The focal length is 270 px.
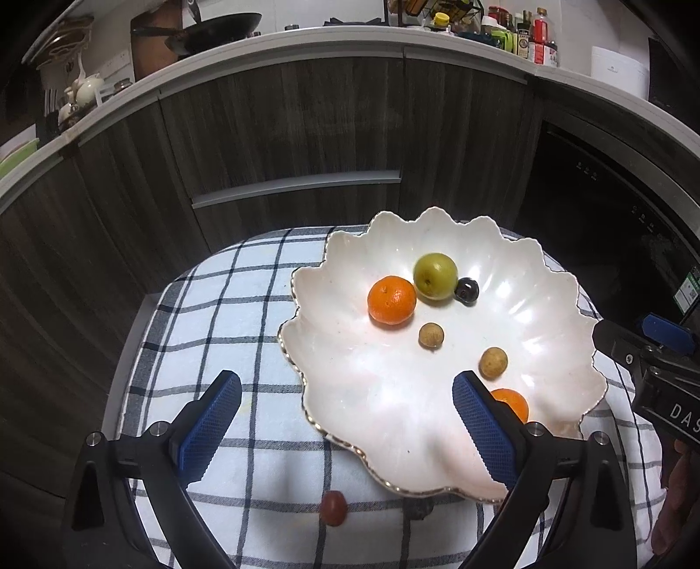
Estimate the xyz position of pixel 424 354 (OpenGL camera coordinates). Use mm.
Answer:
(70, -51, -232)

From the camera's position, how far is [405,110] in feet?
1.680

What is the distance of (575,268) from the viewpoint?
0.493m

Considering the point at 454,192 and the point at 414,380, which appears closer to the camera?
the point at 414,380

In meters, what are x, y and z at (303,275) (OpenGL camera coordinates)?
(-0.036, 0.019, -0.227)

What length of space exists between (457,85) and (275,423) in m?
0.738

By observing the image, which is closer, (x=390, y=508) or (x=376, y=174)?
(x=390, y=508)

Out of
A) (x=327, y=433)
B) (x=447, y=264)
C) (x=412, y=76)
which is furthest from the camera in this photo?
(x=412, y=76)

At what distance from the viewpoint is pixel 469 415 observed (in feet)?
0.296

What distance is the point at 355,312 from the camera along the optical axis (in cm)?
25.9

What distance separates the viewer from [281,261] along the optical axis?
0.331 meters

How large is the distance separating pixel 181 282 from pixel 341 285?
0.736 feet

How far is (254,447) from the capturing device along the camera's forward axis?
0.185 meters

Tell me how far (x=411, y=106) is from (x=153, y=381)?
70.4 centimetres

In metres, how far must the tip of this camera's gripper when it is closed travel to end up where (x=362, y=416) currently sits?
0.081

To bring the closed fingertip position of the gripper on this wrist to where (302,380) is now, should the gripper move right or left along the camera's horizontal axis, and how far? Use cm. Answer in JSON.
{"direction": "left", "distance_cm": 2.8}

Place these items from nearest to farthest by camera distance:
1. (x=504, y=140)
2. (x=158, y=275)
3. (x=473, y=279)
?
(x=473, y=279), (x=504, y=140), (x=158, y=275)

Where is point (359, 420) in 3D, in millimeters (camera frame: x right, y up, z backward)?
(10, -89, -183)

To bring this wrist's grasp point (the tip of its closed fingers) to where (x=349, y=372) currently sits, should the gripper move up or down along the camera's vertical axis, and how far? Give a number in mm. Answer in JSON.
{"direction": "down", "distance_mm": 27}

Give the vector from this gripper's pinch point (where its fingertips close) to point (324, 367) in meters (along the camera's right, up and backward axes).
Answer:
(-0.016, -0.018, -0.073)

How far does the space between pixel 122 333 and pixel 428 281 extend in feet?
3.222

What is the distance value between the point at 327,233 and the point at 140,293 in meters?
0.899

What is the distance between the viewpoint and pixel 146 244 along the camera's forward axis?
0.695 m

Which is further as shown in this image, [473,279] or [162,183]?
[162,183]

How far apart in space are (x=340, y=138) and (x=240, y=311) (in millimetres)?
496

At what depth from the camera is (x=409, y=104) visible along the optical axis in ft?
1.633

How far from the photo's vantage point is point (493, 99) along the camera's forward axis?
18.37 inches
